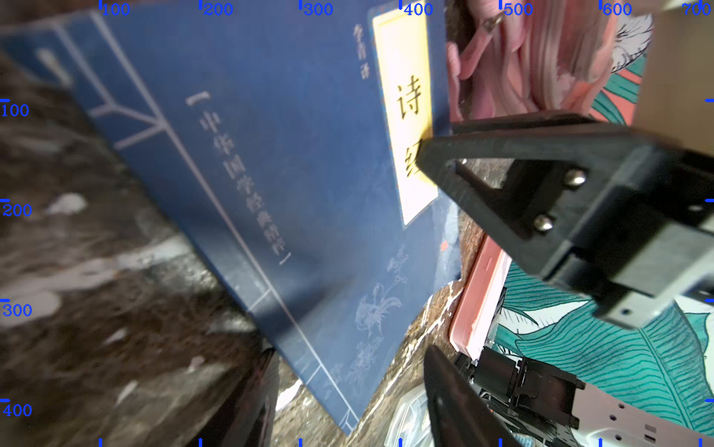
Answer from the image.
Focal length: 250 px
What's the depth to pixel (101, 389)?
About 2.4 in.
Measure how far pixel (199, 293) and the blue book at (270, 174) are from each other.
About 1.5 in.
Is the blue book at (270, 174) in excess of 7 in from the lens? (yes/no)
No.
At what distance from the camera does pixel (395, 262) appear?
About 5.6 in.
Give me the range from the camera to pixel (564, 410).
About 13.0 in.
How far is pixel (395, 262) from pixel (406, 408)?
About 6.1 in.
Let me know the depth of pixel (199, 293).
About 2.9 in.
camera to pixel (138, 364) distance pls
About 2.6 in.
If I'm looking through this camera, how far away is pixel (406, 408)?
About 8.6 in.
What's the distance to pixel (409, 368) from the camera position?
About 9.2 in.
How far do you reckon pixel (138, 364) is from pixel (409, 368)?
About 8.7 in.
